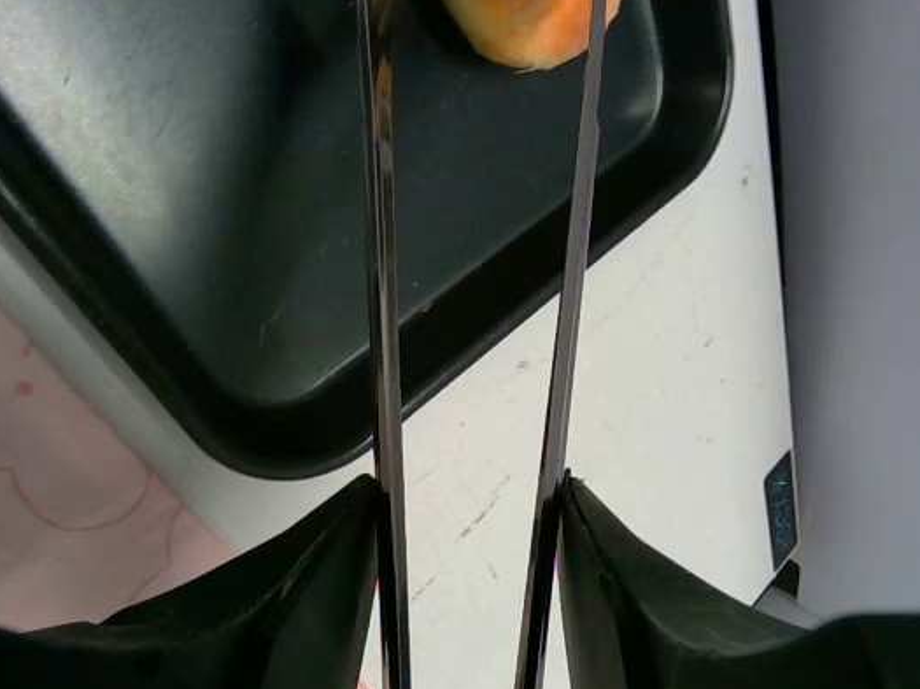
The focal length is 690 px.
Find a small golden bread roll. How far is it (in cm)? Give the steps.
Position in the image: (523, 25)
Endpoints: (458, 26), (589, 26)
Apparent size = 589 − 458 = 131 px
True size ≈ 3.9 cm
Depth = focal length × true size / apparent size = 690 × 3.9 / 131 = 20.5 cm
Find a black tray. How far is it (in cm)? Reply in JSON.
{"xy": [165, 193], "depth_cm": 17.3}
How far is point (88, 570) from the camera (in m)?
0.19
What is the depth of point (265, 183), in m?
0.19
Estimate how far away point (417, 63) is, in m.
0.21
